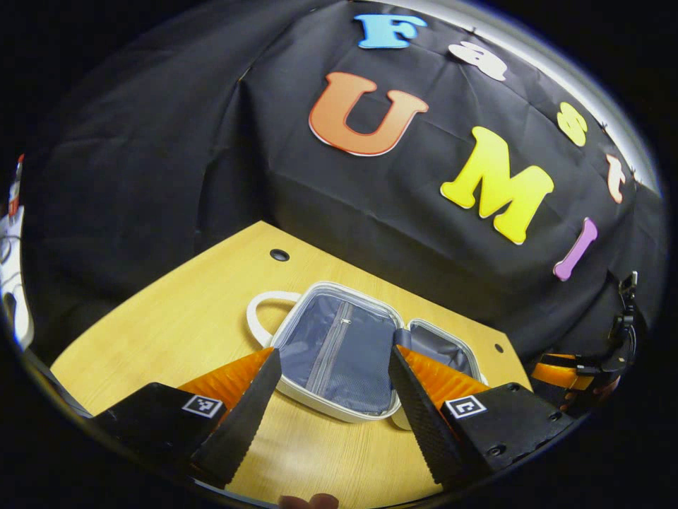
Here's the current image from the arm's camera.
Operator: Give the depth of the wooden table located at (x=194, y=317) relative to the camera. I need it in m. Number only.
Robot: 0.277
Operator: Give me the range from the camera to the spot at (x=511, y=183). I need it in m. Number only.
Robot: 0.484
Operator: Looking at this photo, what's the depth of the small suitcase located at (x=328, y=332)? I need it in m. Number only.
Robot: 0.330
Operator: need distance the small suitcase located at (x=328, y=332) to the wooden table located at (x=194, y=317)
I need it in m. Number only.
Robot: 0.213
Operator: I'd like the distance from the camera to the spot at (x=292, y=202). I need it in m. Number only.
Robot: 0.621
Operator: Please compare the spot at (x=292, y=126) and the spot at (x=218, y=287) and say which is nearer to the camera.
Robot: spot at (x=218, y=287)
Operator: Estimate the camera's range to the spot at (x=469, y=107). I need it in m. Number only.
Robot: 0.422
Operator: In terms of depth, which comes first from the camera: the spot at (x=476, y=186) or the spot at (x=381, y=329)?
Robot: spot at (x=381, y=329)
